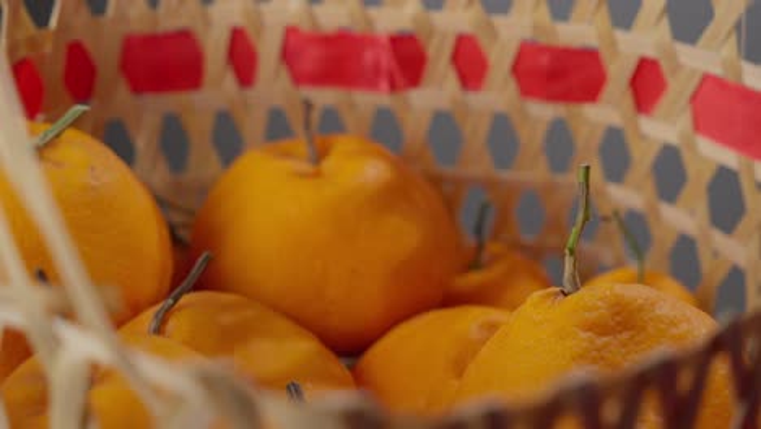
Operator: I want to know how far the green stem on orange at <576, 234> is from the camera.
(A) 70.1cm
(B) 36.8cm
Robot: (B) 36.8cm
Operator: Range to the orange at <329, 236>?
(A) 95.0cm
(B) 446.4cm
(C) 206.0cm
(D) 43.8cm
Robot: (D) 43.8cm
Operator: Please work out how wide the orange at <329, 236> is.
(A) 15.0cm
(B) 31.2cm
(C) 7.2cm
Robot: (C) 7.2cm
